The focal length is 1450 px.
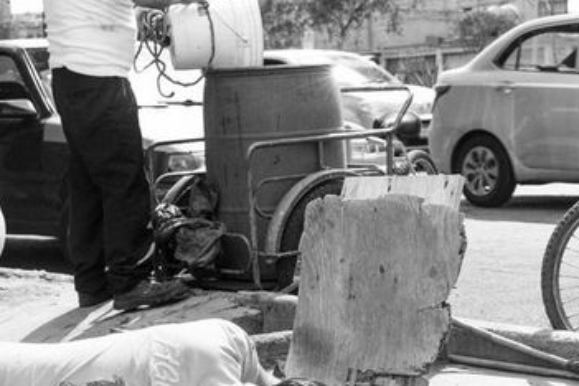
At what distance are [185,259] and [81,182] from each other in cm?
64

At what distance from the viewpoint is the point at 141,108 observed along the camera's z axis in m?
9.44

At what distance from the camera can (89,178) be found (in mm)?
7125

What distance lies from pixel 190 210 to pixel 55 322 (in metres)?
0.84

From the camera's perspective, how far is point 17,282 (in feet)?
26.7

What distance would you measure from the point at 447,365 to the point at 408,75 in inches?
1131

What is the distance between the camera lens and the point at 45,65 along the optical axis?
32.1 ft

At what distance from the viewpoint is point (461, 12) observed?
57331mm

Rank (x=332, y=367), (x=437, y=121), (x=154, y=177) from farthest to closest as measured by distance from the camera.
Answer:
(x=437, y=121), (x=154, y=177), (x=332, y=367)

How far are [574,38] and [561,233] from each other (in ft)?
19.7

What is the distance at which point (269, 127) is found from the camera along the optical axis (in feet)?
23.0

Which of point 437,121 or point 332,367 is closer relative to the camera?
point 332,367

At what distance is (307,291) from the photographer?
17.9 feet

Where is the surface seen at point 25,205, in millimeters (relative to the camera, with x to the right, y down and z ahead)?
(-1698, 82, 9565)

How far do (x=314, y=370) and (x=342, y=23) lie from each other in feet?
137

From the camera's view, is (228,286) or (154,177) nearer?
(228,286)

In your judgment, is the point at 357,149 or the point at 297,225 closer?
the point at 297,225

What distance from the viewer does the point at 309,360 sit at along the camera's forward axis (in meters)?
5.33

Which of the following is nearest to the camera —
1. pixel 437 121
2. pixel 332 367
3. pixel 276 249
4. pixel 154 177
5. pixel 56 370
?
pixel 56 370

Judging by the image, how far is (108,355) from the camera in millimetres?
3397

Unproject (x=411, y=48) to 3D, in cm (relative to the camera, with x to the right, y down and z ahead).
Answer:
(390, -462, 4633)

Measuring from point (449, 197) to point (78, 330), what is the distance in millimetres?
2258

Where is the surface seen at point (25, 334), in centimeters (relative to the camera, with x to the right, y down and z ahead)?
(-124, 67, 696)
